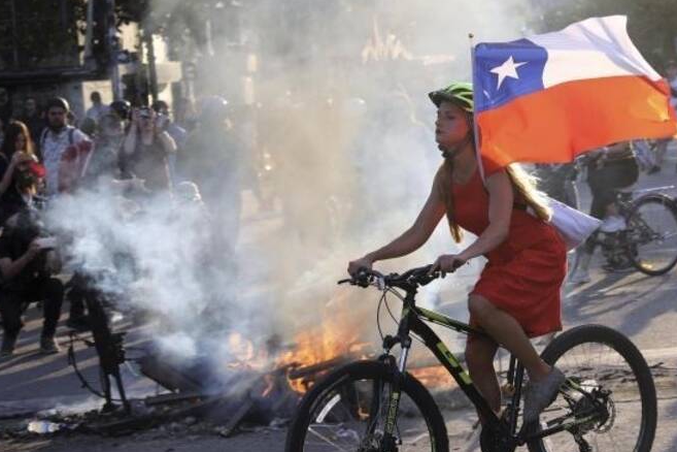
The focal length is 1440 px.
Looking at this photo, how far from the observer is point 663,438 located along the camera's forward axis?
647cm

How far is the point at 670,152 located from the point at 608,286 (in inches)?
759

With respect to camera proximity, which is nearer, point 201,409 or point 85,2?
point 201,409

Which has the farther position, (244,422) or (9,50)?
(9,50)

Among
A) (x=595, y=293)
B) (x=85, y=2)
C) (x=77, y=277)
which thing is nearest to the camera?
(x=77, y=277)

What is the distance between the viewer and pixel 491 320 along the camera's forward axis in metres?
5.24

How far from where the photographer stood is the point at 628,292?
11.4 m

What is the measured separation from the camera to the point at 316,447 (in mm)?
4906

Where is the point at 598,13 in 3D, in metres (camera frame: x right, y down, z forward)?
(12.86, -10.49, 70.60)

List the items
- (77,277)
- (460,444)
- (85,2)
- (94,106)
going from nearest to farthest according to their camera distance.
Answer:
1. (460,444)
2. (77,277)
3. (94,106)
4. (85,2)

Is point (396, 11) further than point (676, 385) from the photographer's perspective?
Yes

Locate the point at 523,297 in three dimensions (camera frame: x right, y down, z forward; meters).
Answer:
(0.69, 0.26, 5.30)

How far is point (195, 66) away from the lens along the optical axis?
24.3 m

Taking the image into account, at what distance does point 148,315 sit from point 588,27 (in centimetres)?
532

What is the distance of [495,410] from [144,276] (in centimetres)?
471

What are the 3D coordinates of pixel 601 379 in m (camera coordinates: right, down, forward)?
(1.05, 0.61, 5.72)

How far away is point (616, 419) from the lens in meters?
5.62

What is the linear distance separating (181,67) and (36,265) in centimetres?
1699

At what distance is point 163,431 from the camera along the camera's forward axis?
735cm

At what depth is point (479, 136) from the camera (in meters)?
5.31

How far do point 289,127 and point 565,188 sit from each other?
11.8 ft

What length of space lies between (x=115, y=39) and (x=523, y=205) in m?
18.7

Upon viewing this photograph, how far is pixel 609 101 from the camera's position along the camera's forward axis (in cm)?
585
